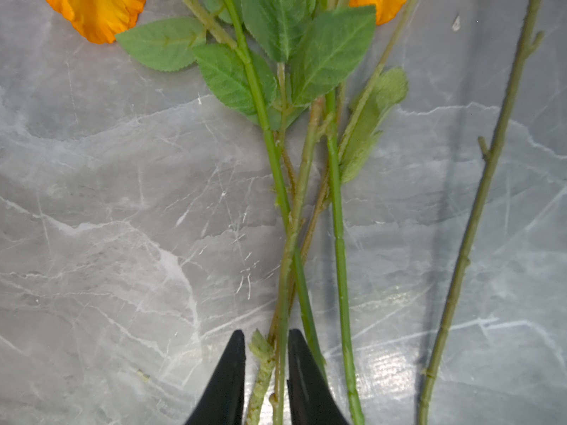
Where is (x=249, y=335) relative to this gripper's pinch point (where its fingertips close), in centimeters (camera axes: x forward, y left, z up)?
(3.9, 1.1, -1.7)

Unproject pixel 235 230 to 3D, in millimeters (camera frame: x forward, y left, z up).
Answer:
(137, 28, -10)

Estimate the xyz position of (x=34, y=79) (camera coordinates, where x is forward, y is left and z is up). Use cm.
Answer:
(14.4, 16.6, 8.3)

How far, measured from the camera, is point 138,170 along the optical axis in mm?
140

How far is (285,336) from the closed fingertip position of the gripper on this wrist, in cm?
2.7

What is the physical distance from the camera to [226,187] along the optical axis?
0.451 ft

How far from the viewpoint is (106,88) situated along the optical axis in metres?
0.14

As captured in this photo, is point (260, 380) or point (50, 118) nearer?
point (260, 380)

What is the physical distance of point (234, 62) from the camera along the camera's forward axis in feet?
0.42

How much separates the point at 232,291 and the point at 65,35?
0.19 metres

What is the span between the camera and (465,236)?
0.405 ft

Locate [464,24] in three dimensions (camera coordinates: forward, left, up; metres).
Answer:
(0.136, -0.099, 0.097)

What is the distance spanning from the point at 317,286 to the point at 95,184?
0.15 metres

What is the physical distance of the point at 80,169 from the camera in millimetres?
141

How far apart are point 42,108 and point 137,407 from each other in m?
0.18

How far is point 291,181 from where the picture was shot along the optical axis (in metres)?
0.13

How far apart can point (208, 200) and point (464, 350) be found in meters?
0.15

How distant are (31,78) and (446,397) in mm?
305

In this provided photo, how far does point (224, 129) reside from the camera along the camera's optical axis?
0.455ft

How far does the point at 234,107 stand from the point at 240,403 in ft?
0.40

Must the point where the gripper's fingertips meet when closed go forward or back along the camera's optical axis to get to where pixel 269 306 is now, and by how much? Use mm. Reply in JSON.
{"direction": "forward", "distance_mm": 39}

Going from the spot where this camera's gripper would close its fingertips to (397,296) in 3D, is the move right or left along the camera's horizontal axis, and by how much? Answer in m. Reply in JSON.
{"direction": "right", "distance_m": 0.068}

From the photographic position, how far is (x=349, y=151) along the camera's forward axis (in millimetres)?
125
